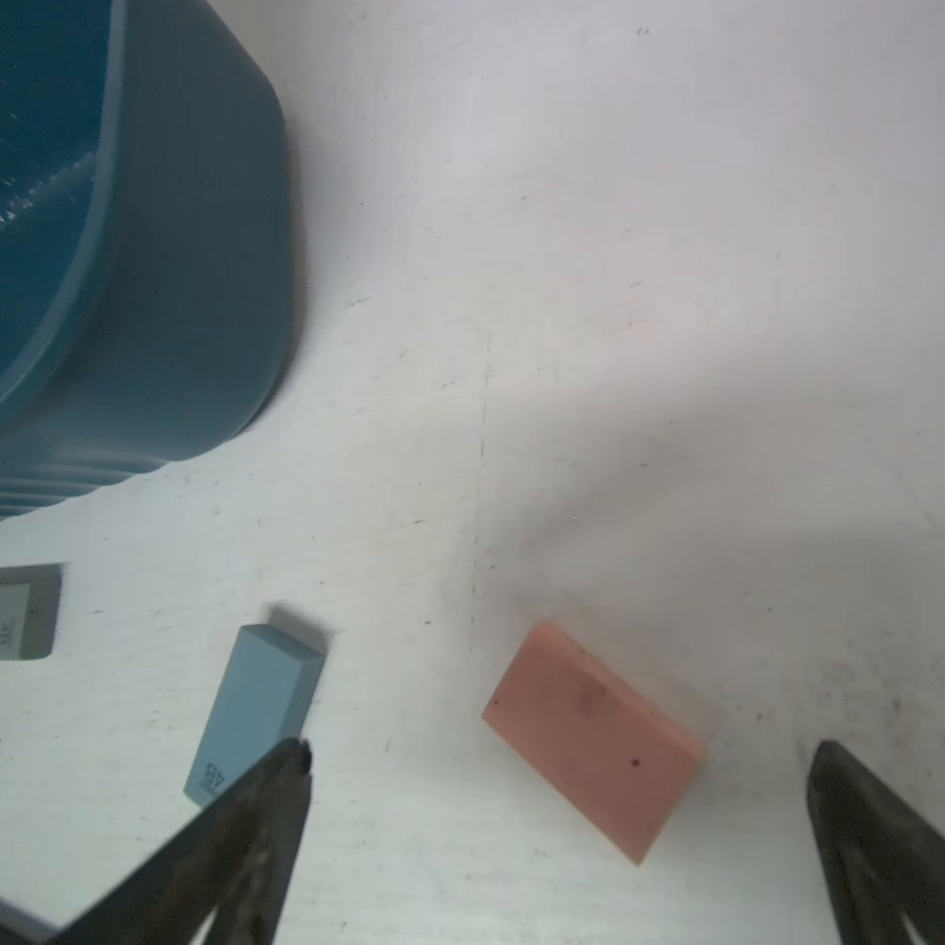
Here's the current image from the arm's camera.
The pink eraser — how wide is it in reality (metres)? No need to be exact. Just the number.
0.03
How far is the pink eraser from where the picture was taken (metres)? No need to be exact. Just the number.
0.11
